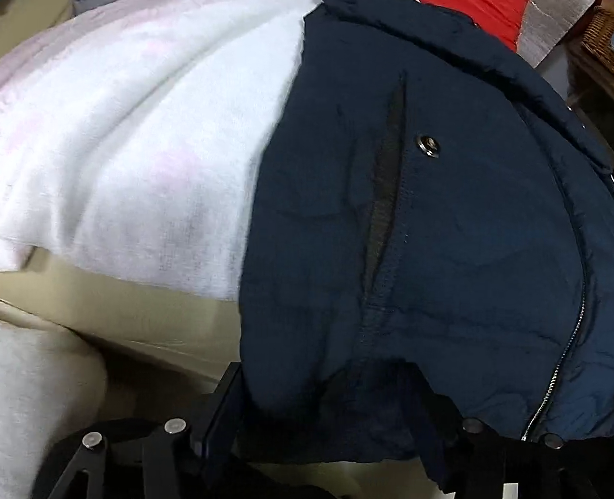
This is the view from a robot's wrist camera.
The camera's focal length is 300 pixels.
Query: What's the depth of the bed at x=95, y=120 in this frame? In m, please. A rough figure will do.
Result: 0.12
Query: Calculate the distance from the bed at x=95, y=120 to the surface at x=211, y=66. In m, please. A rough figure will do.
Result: 0.08
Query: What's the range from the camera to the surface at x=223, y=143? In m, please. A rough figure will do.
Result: 0.14
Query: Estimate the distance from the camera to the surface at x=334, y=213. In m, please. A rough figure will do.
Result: 0.12
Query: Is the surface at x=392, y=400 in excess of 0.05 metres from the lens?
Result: yes
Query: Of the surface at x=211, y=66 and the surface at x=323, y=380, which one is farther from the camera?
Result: surface at x=211, y=66
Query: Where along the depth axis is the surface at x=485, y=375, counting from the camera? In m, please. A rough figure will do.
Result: 0.12
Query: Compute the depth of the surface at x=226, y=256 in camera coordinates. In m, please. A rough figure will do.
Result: 0.12
